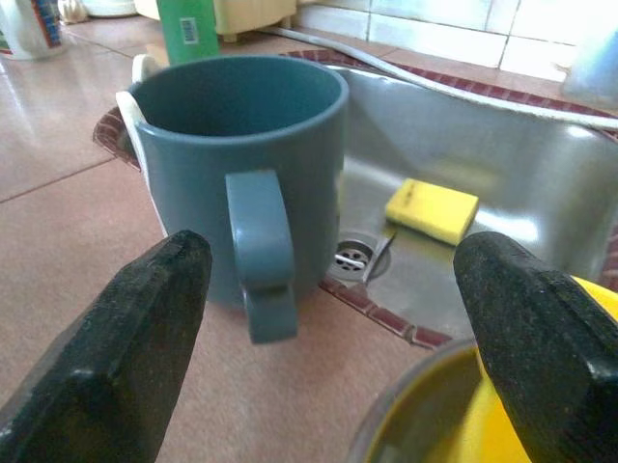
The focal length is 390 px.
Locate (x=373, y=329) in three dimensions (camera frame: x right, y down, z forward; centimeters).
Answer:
(2.9, 4.6, 17.3)

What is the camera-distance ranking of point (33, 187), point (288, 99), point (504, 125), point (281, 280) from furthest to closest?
point (504, 125), point (33, 187), point (288, 99), point (281, 280)

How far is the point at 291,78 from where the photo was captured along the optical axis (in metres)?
0.171

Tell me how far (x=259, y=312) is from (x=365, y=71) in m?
0.443

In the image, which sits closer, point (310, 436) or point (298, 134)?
point (298, 134)

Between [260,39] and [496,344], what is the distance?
0.568 metres

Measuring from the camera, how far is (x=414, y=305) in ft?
1.284

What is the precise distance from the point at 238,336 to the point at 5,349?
0.328ft

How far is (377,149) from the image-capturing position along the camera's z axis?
53.1 centimetres

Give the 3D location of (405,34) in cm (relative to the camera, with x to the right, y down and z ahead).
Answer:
(13.1, -26.1, 52.3)

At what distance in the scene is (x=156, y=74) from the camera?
152mm

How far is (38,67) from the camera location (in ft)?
1.559

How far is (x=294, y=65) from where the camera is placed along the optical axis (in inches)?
6.59

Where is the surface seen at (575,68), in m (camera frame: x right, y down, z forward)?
(0.262, -0.156, 0.378)

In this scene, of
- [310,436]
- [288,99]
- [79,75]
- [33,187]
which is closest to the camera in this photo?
[310,436]

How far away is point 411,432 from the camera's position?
0.390 ft

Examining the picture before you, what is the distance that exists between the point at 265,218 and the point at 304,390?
8.0 centimetres

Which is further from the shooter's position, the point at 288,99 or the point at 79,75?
the point at 79,75

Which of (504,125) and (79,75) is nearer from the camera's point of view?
(504,125)

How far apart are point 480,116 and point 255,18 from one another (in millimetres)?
322

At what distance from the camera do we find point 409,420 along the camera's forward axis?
120 millimetres

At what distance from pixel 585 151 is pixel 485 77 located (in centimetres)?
14.6

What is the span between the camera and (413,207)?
0.473 meters
